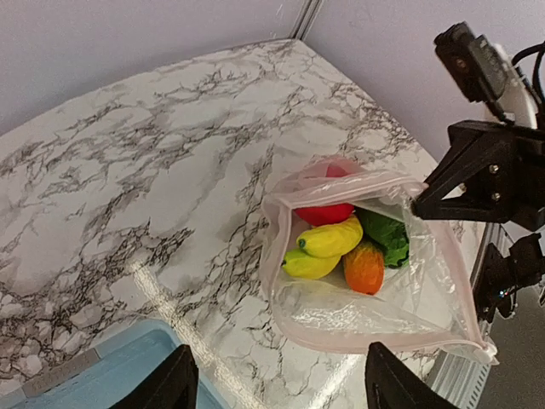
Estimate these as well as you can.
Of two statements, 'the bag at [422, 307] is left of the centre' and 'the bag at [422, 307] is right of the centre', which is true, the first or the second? the second
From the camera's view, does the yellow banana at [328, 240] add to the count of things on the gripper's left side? no
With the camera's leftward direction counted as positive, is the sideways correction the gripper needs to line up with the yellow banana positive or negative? negative
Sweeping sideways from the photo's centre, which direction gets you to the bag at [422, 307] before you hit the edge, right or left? right
